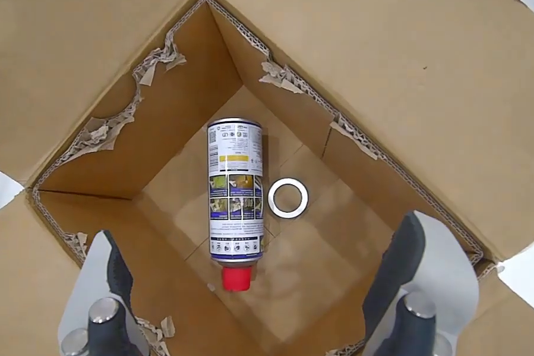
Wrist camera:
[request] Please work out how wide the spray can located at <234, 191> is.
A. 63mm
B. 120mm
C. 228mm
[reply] A
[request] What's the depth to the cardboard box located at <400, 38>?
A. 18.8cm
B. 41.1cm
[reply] A
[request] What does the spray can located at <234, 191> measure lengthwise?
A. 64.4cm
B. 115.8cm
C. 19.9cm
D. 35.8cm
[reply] C
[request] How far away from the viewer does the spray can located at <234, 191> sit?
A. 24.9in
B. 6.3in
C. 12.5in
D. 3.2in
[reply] C
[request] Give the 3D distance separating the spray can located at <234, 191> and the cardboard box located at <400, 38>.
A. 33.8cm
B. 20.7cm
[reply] B
